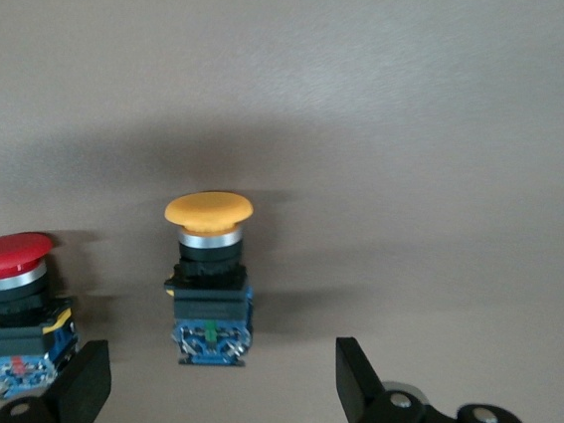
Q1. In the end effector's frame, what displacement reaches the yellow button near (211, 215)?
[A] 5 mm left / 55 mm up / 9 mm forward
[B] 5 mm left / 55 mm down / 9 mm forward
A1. A

